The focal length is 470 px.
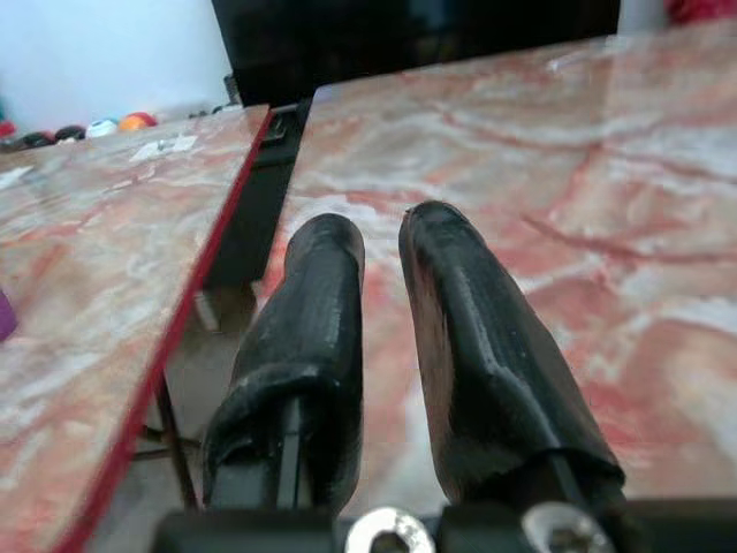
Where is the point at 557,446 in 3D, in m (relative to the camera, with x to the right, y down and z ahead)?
(0.028, 0.025, 0.066)

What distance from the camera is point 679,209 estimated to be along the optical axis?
321mm

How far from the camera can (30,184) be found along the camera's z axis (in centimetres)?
70.9

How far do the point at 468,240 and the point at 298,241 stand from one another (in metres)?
0.034

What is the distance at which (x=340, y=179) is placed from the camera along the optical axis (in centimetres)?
47.3

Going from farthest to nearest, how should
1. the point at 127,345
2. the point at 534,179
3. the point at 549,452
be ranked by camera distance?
the point at 534,179 > the point at 127,345 > the point at 549,452

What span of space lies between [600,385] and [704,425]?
1.57 inches

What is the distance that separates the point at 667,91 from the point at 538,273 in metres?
0.412

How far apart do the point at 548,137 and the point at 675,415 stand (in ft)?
1.141

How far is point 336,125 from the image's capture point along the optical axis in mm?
645

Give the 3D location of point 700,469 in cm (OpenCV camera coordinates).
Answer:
(12.6, 7.3, 17.3)

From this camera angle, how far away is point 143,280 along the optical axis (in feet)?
1.266

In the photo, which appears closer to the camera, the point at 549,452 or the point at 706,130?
the point at 549,452

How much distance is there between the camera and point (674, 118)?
0.465 metres

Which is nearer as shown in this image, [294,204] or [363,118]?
[294,204]

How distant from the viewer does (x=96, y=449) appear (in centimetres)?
24.1

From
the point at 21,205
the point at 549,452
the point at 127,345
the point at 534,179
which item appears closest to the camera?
the point at 549,452

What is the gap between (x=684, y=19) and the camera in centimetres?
119.6

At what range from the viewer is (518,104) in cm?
59.2

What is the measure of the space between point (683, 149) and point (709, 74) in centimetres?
26.3

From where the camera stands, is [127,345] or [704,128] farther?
[704,128]

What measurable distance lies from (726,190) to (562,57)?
0.556 meters

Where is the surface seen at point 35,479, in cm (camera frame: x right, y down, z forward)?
(-16.4, 10.2, 23.1)
